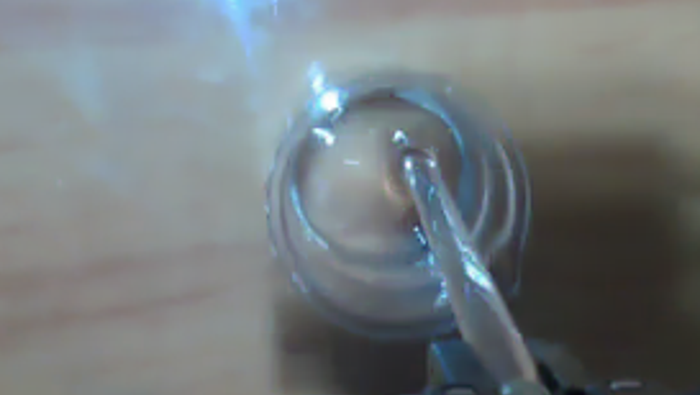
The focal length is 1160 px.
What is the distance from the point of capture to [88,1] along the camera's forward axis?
39.0 centimetres

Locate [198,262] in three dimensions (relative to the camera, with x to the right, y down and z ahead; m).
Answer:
(-0.053, 0.023, 0.407)

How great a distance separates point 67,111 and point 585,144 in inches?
7.09

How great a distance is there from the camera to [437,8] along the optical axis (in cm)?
39.6

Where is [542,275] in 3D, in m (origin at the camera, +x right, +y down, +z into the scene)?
(0.067, 0.027, 0.412)

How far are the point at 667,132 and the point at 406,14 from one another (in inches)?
3.92

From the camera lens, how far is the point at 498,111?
0.40m

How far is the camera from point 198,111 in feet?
1.31

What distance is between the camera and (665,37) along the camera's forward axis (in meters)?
0.40

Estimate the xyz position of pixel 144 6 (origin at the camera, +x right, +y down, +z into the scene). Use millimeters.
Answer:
(-70, -65, 391)

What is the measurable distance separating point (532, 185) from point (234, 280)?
0.358 feet

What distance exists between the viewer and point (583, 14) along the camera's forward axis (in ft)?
1.31

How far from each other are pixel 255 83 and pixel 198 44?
24 mm

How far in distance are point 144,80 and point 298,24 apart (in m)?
0.06

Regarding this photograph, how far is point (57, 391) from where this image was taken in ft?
1.35

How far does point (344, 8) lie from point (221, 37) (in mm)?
44

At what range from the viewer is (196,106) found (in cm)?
39.8

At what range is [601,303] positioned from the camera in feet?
1.36
